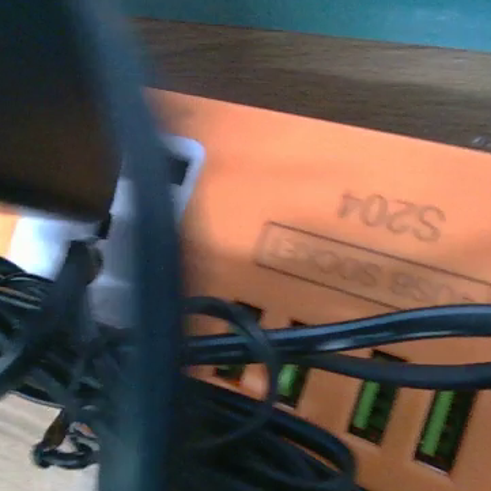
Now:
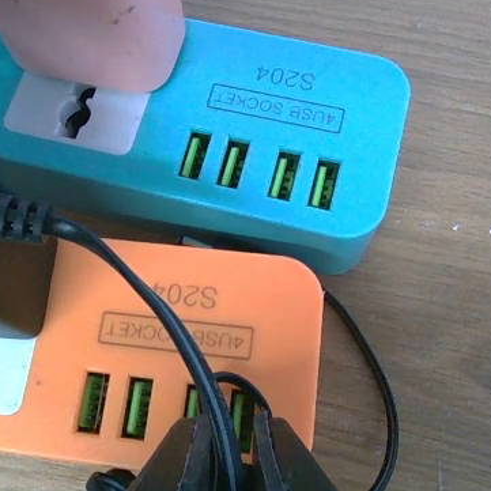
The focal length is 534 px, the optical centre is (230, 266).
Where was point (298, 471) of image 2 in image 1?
on the gripper
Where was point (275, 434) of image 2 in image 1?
on the gripper
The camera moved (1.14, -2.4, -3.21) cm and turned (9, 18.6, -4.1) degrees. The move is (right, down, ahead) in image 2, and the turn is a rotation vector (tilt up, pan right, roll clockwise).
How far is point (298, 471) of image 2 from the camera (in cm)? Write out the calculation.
In image 1: it moves with the camera, so can't triangulate
Estimated depth ≈ 7.0 cm
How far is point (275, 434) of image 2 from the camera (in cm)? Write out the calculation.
In image 1: it moves with the camera, so can't triangulate
Estimated depth ≈ 8.3 cm
